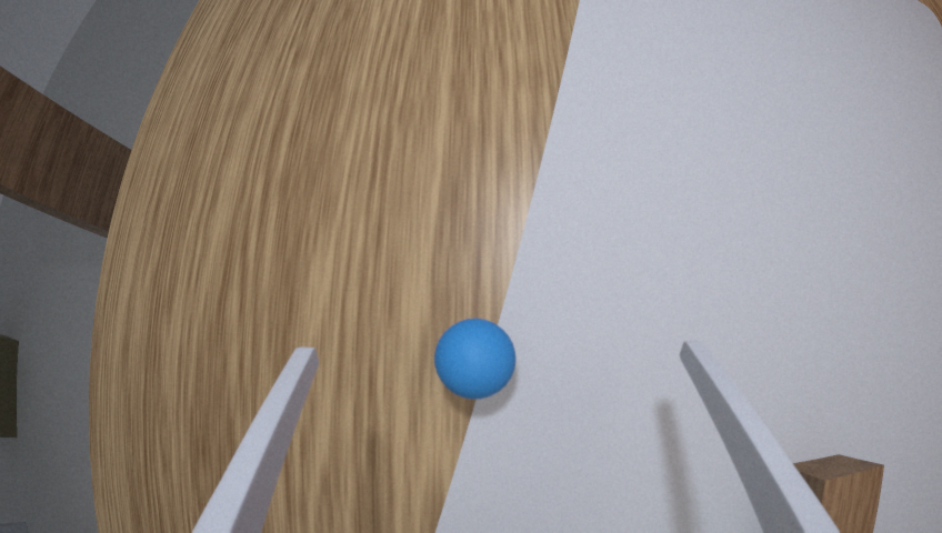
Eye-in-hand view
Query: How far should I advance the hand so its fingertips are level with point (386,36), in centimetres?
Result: 18.9
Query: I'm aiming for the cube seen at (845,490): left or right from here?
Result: right
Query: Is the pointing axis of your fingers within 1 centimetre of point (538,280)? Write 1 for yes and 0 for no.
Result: 0
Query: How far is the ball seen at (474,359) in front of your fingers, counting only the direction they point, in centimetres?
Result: 2.2
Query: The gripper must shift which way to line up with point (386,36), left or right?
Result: left
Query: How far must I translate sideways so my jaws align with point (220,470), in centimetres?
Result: left: 15.1
